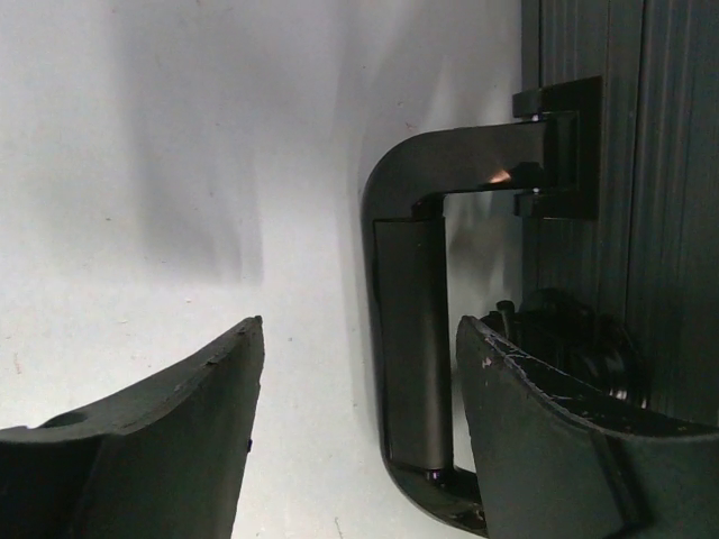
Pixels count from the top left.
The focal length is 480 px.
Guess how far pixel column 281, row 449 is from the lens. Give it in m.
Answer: About 0.179 m
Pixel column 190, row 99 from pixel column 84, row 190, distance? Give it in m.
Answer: About 0.042 m
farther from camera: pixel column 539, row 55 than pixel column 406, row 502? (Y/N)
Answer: N
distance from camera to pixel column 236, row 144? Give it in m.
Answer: About 0.153 m
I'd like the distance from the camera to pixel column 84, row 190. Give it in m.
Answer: About 0.146 m
